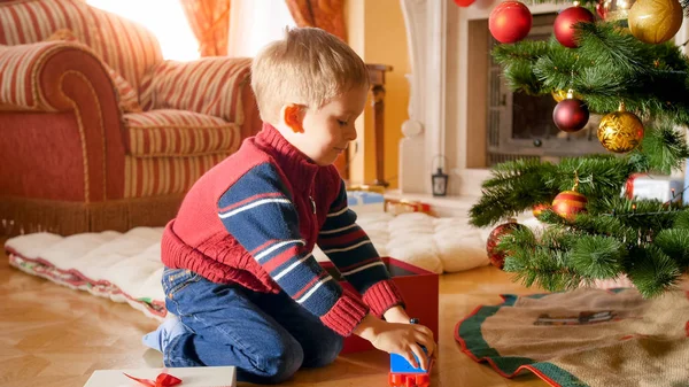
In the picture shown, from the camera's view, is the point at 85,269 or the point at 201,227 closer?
the point at 201,227

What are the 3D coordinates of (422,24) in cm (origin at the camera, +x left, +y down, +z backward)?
(-37, -81, -340)

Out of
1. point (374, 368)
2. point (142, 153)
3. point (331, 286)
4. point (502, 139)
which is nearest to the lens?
point (331, 286)

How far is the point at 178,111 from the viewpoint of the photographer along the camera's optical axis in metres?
2.83

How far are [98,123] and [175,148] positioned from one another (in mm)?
327

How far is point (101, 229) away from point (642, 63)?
1.94 metres

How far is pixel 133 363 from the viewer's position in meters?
1.37

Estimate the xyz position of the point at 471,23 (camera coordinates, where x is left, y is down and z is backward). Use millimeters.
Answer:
(-600, -803, -3338)

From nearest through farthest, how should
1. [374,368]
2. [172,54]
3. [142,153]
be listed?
[374,368], [142,153], [172,54]

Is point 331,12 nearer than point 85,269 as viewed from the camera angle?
No

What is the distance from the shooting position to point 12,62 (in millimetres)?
2377

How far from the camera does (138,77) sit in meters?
3.20

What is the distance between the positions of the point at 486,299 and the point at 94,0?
2840mm

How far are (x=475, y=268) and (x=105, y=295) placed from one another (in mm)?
1060

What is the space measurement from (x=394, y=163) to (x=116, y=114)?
1936mm

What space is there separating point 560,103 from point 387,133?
2703 mm

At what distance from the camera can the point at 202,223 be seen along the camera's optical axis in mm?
1271

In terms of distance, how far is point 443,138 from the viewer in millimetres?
3391

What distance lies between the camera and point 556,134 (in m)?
3.24

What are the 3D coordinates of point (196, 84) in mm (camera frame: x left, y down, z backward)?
(630, -466, -3018)

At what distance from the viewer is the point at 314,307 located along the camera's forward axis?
1109mm

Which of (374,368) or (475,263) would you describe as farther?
(475,263)

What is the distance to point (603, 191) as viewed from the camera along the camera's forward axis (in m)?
1.45
